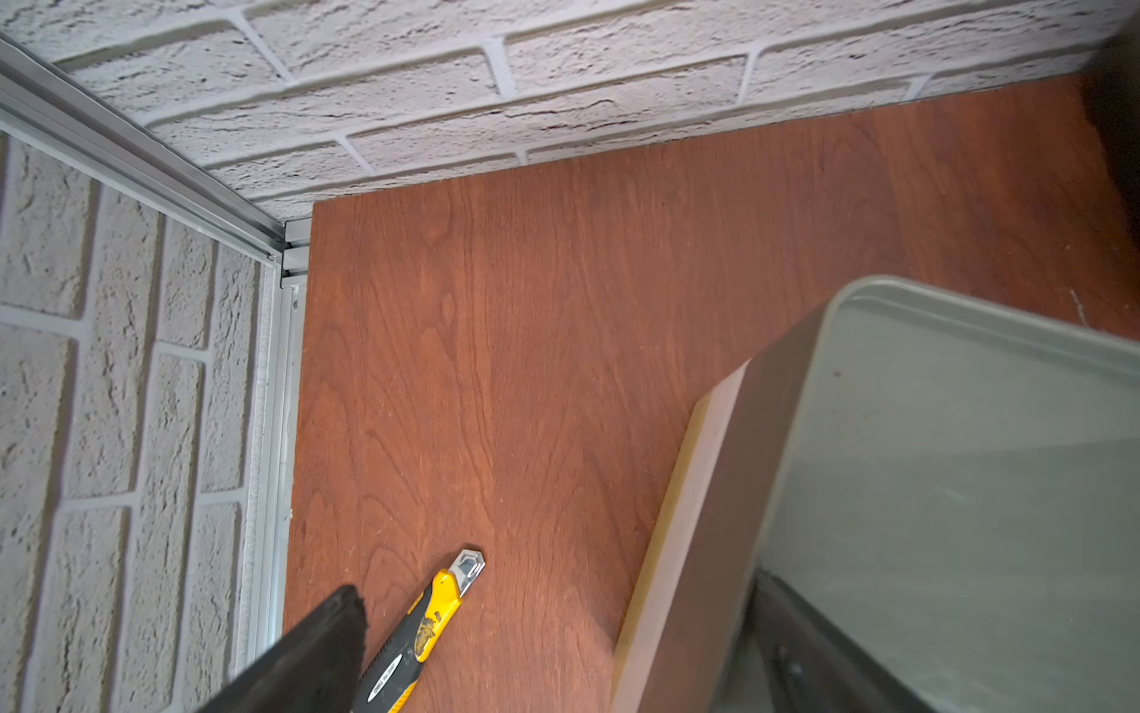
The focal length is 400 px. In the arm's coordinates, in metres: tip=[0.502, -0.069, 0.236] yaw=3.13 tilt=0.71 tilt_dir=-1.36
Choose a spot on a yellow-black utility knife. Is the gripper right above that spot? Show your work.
Yellow-black utility knife: pixel (426, 623)
Spot straight below the gripper: (614, 502)
Error right in the image ≈ -0.142 m
Error up in the image ≈ -0.084 m
Image right, in the arm's axes = (cos(yaw), sin(yaw)) = (cos(3.13), sin(3.13)) = (-1.000, 0.012)
Image up, in the arm's axes = (-sin(yaw), cos(yaw)) = (-0.012, -1.000)
Move = error right × image right + error up × image up = -0.142 × (-1.000, 0.012) + (-0.084) × (-0.012, -1.000) = (0.143, 0.082) m
New position = tip + move = (0.502, -0.069) + (0.143, 0.082) = (0.645, 0.013) m
Length of the move = √(0.143² + 0.082²) = 0.165 m
Lined up (within 0.02 m)? 0.165 ≥ 0.02, so no
